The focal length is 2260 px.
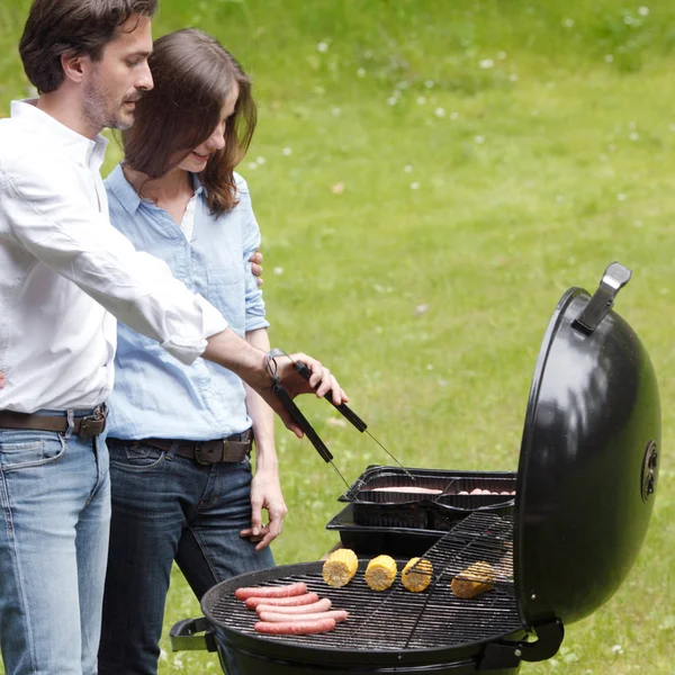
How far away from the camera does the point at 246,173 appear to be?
21066 millimetres

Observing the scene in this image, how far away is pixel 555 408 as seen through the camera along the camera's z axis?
4.61m

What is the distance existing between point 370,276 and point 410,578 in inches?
475

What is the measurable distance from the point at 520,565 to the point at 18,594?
110 centimetres

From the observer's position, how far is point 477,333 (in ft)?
51.2

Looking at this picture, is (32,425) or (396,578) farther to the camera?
(396,578)

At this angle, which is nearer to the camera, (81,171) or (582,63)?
(81,171)

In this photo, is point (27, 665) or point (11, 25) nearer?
point (27, 665)

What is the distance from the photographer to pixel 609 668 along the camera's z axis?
864cm

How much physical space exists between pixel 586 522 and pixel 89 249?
1.17 metres

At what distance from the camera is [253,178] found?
21009 millimetres

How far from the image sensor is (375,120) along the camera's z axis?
76.3ft

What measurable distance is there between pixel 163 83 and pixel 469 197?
1459 centimetres

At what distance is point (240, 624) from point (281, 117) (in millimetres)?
18487

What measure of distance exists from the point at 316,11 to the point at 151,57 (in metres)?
20.1

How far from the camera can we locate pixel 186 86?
19.2 feet

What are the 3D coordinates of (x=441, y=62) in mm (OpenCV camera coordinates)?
(1164, -3077, 25251)

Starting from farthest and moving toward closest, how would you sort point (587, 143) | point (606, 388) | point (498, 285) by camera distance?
point (587, 143), point (498, 285), point (606, 388)

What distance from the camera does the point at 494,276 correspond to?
17397 mm

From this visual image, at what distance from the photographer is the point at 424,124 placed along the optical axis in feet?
75.8

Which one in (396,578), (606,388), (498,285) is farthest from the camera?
(498,285)

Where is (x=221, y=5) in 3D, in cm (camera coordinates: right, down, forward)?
(-134, -382, 2591)

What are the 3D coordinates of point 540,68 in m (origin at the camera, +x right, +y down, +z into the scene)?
(2.26, -3.00, 25.09)
